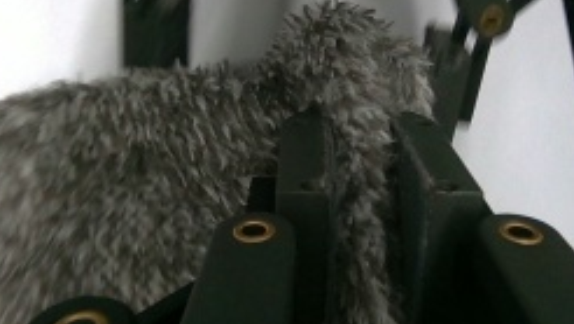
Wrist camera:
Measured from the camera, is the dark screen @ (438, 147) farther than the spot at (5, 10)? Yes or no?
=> There isn't a dark screen in this view.
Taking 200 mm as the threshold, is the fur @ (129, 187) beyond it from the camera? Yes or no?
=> no
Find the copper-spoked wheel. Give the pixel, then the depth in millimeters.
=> I can't answer that: there isn't a copper-spoked wheel in the photo.
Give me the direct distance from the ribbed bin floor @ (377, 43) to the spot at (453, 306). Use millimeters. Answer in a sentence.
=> I'd need a view that shows the ribbed bin floor, and this one doesn't.
